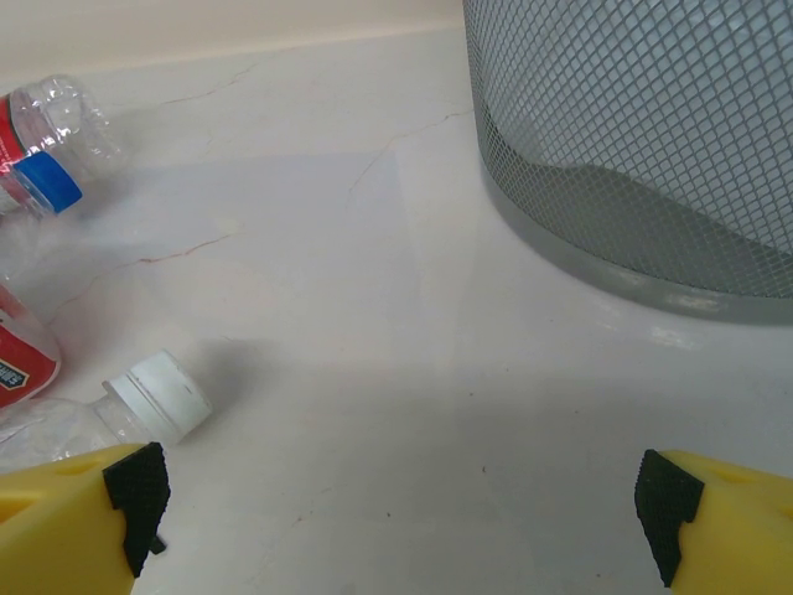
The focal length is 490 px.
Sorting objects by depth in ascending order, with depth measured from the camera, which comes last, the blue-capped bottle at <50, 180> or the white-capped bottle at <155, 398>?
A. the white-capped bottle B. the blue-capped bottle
B.

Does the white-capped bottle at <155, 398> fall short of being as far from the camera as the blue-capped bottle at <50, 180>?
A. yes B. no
A.

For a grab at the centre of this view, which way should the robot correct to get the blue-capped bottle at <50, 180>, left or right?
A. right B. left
B.

